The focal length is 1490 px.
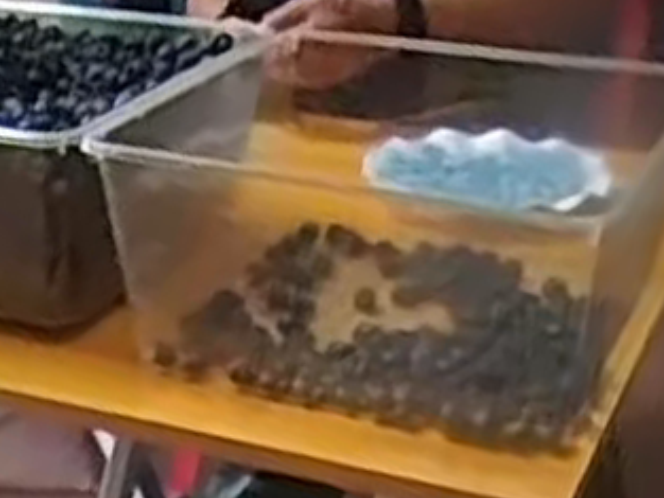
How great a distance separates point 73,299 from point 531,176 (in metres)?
0.42

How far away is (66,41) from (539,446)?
19.61 inches

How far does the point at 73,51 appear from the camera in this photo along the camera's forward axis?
43.51 inches

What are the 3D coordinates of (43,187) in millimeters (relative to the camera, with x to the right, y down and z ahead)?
(-173, -37, 880)

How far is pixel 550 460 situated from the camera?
2.705ft

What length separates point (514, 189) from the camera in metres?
1.18

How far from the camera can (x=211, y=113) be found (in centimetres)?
132.0

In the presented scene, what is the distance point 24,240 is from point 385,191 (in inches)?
13.39

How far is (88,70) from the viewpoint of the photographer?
1.09 meters

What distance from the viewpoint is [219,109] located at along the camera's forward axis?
4.315 feet

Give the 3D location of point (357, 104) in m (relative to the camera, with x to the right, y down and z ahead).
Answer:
(0.023, -0.135, 1.393)

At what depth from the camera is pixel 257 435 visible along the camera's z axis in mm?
836

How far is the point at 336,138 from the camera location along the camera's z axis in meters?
1.35

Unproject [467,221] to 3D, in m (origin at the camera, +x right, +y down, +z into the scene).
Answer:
(0.105, -0.022, 1.177)

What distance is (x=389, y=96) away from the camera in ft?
4.54

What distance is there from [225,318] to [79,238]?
102mm

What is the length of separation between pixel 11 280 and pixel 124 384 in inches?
5.37
